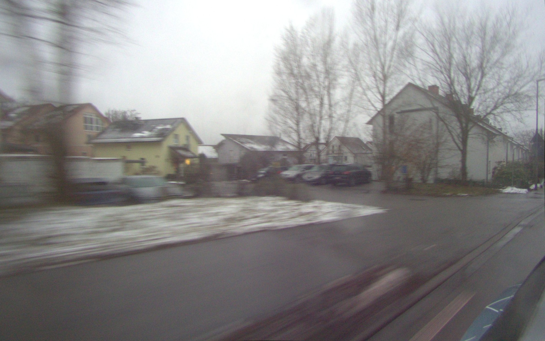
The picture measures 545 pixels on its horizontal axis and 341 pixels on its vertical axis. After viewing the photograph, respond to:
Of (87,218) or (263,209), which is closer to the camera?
(87,218)

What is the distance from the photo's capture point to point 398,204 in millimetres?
10771

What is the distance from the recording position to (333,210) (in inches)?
366

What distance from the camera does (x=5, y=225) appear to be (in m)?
4.75

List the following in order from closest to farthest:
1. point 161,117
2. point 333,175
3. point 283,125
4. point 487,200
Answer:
1. point 487,200
2. point 333,175
3. point 283,125
4. point 161,117

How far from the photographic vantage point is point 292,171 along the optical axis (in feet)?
81.9

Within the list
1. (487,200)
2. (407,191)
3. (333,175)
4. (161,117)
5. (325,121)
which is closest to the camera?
(487,200)

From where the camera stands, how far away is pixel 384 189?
1790 cm

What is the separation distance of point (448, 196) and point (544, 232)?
27.9 feet

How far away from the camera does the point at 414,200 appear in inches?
488

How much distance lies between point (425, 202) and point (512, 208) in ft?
9.64

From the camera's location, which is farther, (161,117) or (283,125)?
(161,117)

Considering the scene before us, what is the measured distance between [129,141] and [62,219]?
1300 inches

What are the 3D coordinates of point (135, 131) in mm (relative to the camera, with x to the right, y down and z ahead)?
(-17692, -4533, 37324)

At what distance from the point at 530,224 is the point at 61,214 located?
39.0ft

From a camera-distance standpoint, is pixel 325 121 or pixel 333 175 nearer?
pixel 333 175

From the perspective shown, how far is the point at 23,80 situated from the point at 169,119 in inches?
1256

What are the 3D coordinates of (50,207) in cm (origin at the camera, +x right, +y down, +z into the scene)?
(-492, 87, 634)

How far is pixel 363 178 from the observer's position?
21981 millimetres

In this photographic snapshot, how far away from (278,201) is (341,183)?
13.8 metres

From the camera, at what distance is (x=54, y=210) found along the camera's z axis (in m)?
6.25

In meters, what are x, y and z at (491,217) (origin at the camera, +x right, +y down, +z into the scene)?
(6.72, 1.46, 8.52)

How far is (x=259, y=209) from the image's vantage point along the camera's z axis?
27.3 feet
